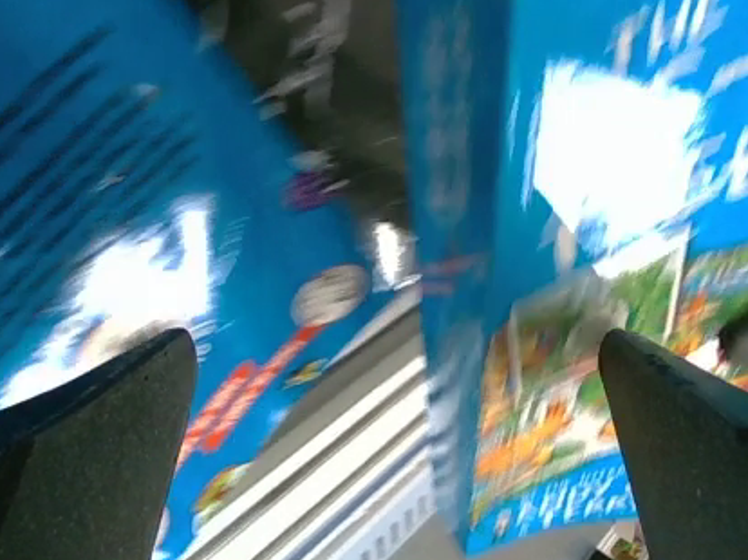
**Question:** Is the blue book at [694, 40] left or right of the gripper, and by how much? A rough figure will do. Answer in a sentence.
**Answer:** Lining my fingers up with the blue book at [694, 40] takes a sideways move of 43 millimeters to the right.

**Question:** How much farther forward along the tool axis is the blue book at [694, 40] than the fingertips? A rough figure will do. Answer in a sentence.
**Answer:** Along where the gripper points, the separation between its tips and the blue book at [694, 40] is 7 millimeters.

